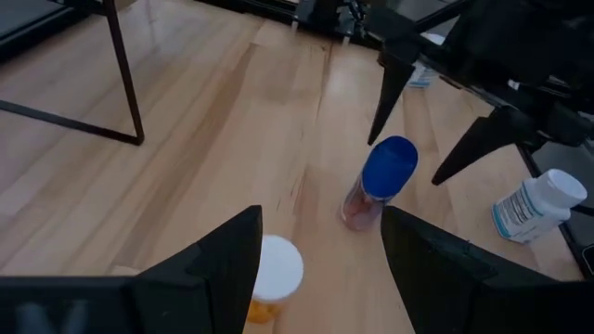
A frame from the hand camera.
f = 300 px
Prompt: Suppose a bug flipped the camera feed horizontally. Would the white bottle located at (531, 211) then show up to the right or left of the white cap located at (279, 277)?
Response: Left.

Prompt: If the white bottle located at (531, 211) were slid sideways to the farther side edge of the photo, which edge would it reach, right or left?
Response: Left.

